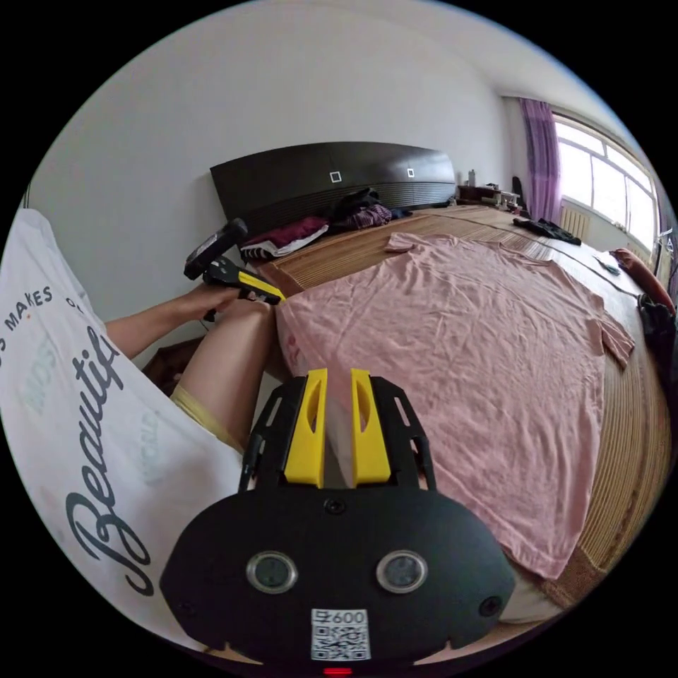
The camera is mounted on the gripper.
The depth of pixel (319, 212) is 1.443 meters.
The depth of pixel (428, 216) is 1.285 meters.
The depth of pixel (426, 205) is 1.731 meters.
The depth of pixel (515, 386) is 0.279 meters.
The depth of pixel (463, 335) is 0.394 meters.
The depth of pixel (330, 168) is 1.283 meters.
